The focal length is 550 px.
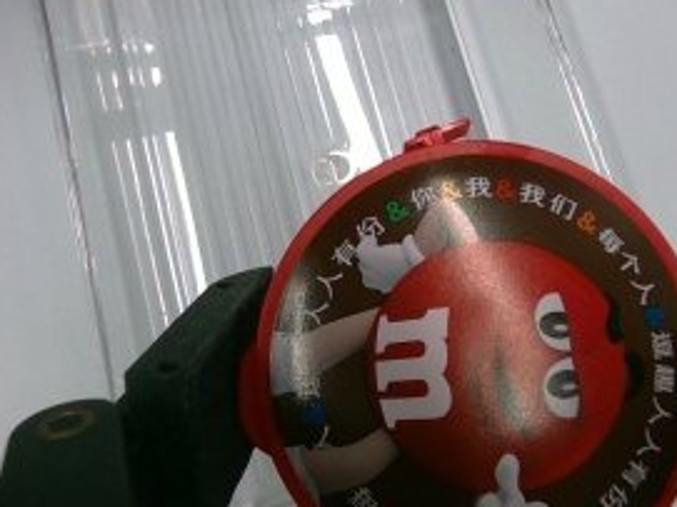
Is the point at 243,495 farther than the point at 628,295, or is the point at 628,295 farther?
the point at 243,495

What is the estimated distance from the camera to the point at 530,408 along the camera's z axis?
72mm

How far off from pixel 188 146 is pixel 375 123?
0.266 ft

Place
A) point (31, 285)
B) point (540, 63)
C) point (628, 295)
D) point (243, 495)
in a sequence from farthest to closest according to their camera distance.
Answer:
point (540, 63)
point (31, 285)
point (243, 495)
point (628, 295)

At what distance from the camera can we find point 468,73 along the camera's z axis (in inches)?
9.86

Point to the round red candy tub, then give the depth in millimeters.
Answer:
(473, 355), 74 millimeters

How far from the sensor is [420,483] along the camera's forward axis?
7.4 cm

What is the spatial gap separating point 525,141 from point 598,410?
193mm

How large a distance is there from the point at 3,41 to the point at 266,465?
211 millimetres

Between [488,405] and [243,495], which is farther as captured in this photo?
[243,495]

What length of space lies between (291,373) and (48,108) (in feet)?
0.72

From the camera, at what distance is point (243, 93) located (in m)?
0.25

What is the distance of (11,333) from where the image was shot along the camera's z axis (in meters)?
0.23

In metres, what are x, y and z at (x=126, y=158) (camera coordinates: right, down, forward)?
(-0.087, -0.040, 0.242)

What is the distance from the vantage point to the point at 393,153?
242 mm

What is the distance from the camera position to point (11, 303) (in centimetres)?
22.9

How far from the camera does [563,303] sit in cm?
7.3

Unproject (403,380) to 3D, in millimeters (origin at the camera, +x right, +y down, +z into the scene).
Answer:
(9, 18, 75)
